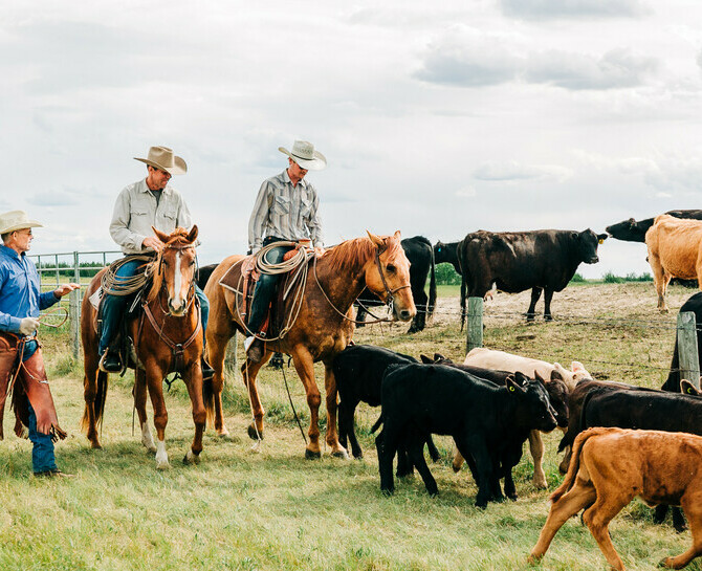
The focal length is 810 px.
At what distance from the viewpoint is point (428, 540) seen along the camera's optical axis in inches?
220

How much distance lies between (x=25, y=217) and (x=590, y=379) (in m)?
5.24

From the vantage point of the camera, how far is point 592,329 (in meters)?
16.0

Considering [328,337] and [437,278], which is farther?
[437,278]

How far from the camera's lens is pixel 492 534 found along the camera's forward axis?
19.1 ft

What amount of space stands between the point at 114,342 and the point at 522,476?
4149mm

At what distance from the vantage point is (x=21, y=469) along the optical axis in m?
7.60

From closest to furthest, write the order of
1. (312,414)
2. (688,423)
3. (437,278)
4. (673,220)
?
(688,423) < (312,414) < (673,220) < (437,278)

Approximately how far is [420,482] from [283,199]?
3.77m

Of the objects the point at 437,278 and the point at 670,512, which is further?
the point at 437,278

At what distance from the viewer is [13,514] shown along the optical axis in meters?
6.11

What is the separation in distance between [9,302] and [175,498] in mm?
2240

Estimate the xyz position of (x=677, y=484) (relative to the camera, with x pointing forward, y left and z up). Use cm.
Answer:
(514, -207, -126)

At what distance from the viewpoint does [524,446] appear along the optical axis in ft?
27.0

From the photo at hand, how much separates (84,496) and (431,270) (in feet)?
40.9

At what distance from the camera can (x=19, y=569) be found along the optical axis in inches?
195

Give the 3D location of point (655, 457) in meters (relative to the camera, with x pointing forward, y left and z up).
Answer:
(5.19, -1.94, -1.10)

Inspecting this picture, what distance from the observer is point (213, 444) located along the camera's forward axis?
9023 mm

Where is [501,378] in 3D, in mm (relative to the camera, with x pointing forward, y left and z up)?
(7625, -1410, -875)

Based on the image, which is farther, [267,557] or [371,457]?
[371,457]

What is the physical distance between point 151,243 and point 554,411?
4048 millimetres

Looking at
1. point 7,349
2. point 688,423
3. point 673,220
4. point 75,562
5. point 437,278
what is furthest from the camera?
point 437,278

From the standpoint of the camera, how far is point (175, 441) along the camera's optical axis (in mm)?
9203
